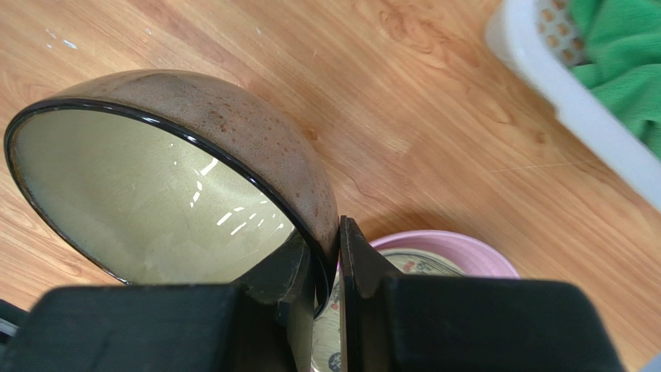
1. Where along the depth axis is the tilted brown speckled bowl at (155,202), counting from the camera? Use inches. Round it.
7 inches
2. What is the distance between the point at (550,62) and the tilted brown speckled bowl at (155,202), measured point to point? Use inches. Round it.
8 inches
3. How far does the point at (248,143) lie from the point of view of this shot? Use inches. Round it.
4 inches
